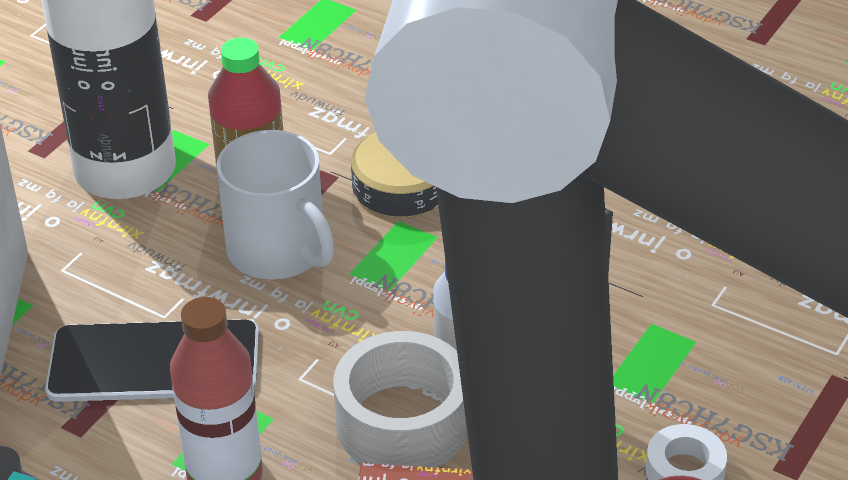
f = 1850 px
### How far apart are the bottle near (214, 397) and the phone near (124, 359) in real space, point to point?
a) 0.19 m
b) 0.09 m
a)

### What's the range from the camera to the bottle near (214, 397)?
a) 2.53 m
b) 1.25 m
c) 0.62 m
b)

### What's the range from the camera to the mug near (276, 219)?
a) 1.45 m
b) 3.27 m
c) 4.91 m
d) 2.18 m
a)

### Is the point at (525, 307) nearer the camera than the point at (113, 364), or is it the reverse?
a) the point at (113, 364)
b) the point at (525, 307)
b)

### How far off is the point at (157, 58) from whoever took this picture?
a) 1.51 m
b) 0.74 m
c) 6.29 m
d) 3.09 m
a)

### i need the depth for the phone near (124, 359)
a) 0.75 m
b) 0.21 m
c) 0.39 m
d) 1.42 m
d)

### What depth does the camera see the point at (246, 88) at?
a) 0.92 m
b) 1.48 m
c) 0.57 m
b)

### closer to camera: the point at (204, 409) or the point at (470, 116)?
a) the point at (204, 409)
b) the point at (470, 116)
b)

